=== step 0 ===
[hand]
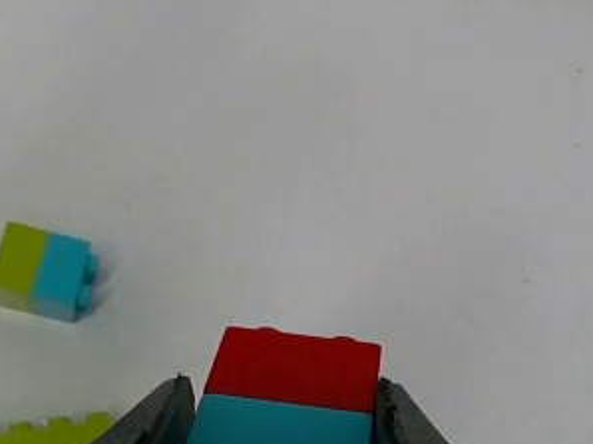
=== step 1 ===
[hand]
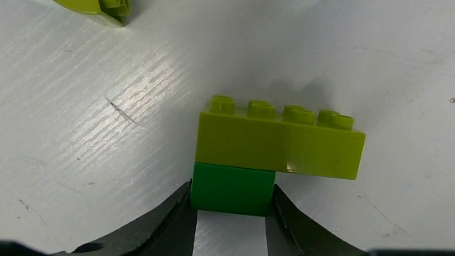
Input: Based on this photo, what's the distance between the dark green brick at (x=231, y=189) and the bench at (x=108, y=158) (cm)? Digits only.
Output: 6.3
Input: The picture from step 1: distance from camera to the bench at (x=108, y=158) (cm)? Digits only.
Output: 14.5
